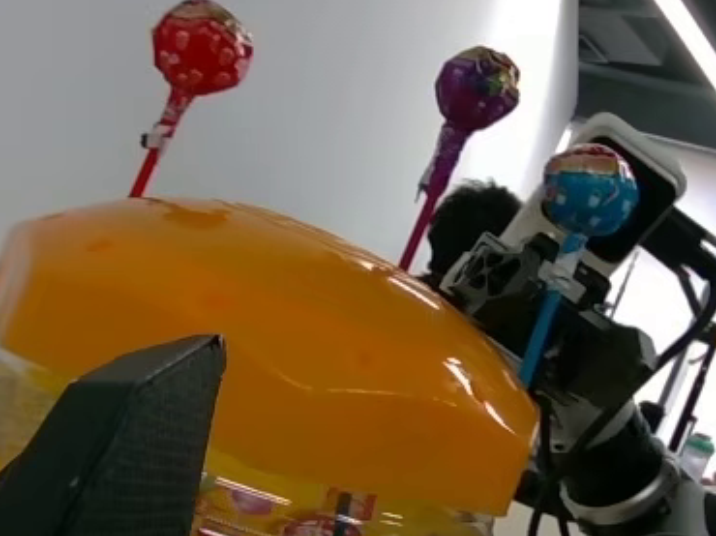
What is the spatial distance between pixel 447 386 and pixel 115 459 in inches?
3.67

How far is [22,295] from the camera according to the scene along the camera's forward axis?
15.6 centimetres

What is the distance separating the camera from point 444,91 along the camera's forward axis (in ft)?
0.812

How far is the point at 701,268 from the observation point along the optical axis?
28.8 cm

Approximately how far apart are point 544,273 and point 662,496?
0.202 metres

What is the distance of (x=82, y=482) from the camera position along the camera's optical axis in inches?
2.53

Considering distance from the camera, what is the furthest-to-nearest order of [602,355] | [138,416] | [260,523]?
[602,355]
[260,523]
[138,416]

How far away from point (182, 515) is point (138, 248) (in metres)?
0.078

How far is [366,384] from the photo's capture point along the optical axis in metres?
0.143

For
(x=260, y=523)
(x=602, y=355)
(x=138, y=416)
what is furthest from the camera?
(x=602, y=355)

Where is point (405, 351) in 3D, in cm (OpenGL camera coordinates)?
(1.0, -1.7, -15.5)

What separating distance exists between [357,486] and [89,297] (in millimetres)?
62

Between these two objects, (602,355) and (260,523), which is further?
(602,355)

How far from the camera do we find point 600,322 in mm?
263

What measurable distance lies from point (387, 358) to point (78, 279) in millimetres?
61

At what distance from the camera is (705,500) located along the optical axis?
374 mm

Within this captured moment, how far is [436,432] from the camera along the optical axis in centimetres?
14.8

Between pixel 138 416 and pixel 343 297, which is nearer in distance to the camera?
pixel 138 416

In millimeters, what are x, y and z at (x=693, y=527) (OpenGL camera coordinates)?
(167, -129, -358)

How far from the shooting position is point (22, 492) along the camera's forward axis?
6.4cm

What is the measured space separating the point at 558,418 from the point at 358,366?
0.204 metres

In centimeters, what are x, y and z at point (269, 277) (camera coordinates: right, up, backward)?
(-1.8, -0.2, -15.7)
